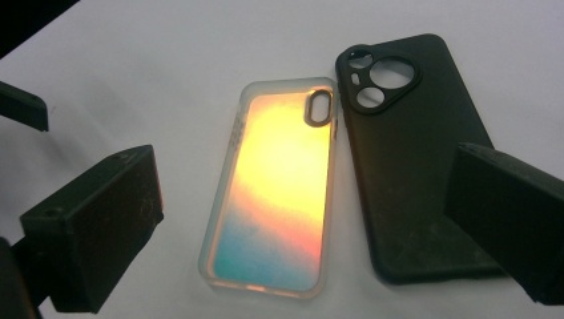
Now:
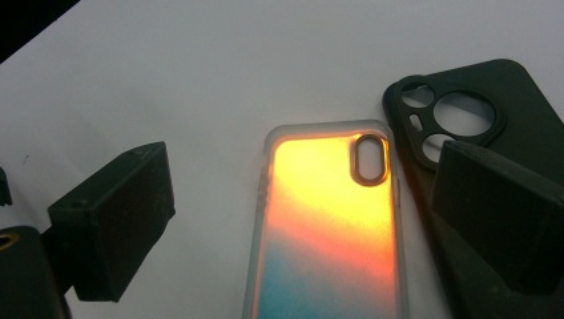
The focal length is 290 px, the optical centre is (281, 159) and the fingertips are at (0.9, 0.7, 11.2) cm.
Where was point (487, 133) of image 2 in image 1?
[405, 87]
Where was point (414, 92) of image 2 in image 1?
[358, 57]
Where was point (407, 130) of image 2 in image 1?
[348, 84]
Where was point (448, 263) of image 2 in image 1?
[362, 175]
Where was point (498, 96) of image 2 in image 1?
[418, 60]
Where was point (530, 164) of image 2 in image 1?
[430, 108]
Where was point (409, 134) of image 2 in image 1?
[348, 87]
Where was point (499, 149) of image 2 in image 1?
[412, 97]
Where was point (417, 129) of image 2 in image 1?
[355, 84]
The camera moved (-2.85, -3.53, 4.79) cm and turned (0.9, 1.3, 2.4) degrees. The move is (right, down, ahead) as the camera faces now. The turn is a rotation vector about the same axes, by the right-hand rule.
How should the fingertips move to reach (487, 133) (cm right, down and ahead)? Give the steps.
Same point in image 1: (405, 87)
Lens distortion: small
Corrected for the turn = (405, 87) rotated by (-0.9, -1.3, -2.4) degrees = (394, 88)
Disparity in x = 394 - 487 = -93 px
Pixels from centre = 394 - 281 = 113 px
Depth = (focal length * move right - pixels from centre * move ahead) / disparity = (290 * (-2.85) - 113 * 4.79) / (-93) = (-826.5 - 541.27) / (-93) = -1367.77 / (-93) = 14.7 cm
Right of the camera = (x - centre x) * depth / focal length = (487 - 281) * 14.7 / 290 = 10.4 cm
Down from the camera = (y - centre y) * depth / focal length = (133 - 159) * 14.7 / 290 = -1.3 cm
Offset = (right, down, depth) - fingertips = (10.4, -1.3, 14.7) - (0.9, 0.7, 11.2) = (9.5, -2.0, 3.5) cm
Between the fingers? no
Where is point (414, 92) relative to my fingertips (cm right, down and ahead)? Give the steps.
Same point in image 1: (358, 57)
Lens distortion: small
Corrected for the turn = (358, 57) rotated by (-0.9, -1.3, -2.4) degrees = (346, 60)
Disparity in x = 346 - 414 = -68 px
Pixels from centre = 346 - 281 = 65 px
Depth = (focal length * move right - pixels from centre * move ahead) / disparity = (290 * (-2.85) - 65 * 4.79) / (-68) = (-826.5 - 311.35) / (-68) = -1137.85 / (-68) = 16.7 cm
Right of the camera = (x - centre x) * depth / focal length = (414 - 281) * 16.7 / 290 = 7.7 cm
Down from the camera = (y - centre y) * depth / focal length = (92 - 159) * 16.7 / 290 = -3.9 cm
Offset = (right, down, depth) - fingertips = (7.7, -3.9, 16.7) - (0.9, 0.7, 11.2) = (6.8, -4.6, 5.5) cm
Between the fingers? no
